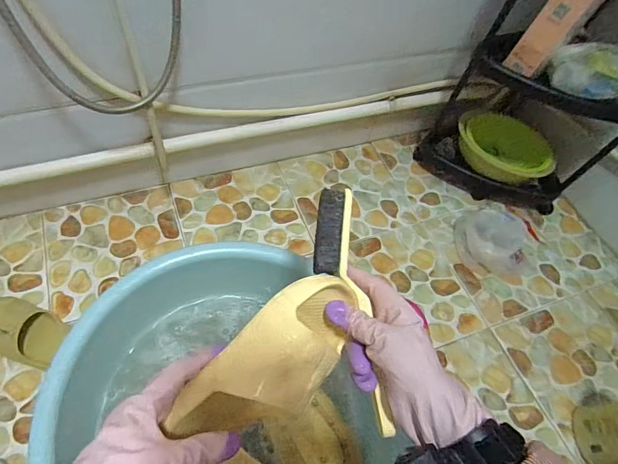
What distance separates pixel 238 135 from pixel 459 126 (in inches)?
22.56

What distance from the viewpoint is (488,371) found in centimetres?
84.9

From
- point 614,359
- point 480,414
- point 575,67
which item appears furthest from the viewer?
point 614,359

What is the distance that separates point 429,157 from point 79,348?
38.93 inches

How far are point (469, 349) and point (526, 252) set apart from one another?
31.0 centimetres

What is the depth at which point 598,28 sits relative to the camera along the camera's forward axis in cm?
80.7

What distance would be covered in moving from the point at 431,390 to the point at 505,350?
0.66m

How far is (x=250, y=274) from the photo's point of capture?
0.67 meters

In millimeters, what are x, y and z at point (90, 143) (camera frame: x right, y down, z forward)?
(-459, -186, 780)

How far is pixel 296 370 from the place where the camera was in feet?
1.07

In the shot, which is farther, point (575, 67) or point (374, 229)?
point (374, 229)

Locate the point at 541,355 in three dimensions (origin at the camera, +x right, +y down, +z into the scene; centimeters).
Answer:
(49.3, 26.4, 88.1)

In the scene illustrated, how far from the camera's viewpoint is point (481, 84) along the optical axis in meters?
0.91

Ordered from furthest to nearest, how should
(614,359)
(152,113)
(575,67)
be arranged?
1. (614,359)
2. (575,67)
3. (152,113)

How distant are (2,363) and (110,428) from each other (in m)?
0.61

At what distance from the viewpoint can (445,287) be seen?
3.153ft

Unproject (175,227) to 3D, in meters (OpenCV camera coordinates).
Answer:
(-0.329, -0.011, 0.930)

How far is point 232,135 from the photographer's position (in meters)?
1.00

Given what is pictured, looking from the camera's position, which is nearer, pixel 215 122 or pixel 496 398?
pixel 496 398

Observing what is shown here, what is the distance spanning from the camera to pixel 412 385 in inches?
13.11

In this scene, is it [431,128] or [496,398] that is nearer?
[496,398]

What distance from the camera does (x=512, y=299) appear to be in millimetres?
963

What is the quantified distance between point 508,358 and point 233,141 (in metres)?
0.82
